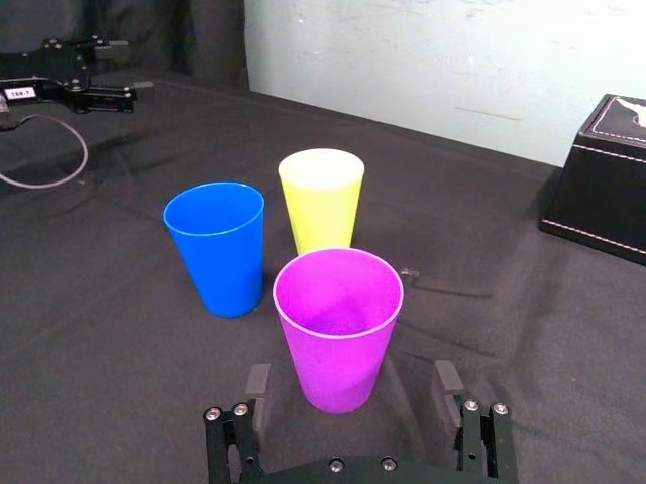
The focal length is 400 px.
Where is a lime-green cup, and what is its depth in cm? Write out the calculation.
Pixel: (320, 200)
Edge pixels: (285, 204), (359, 194)
Span in pixels = √((359 − 285)² + (204 − 194)²) = 75 px
True span ≈ 5.5 cm
Distance from the camera = focal length × true span ÷ span in pixels = 400 × 5.5 ÷ 75 = 29.3 cm
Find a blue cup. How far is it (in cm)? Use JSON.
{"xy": [215, 247], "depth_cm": 23.7}
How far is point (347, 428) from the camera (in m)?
0.224
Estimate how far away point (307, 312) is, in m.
0.237
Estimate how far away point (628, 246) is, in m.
0.331
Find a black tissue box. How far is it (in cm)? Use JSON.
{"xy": [605, 176], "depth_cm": 31.5}
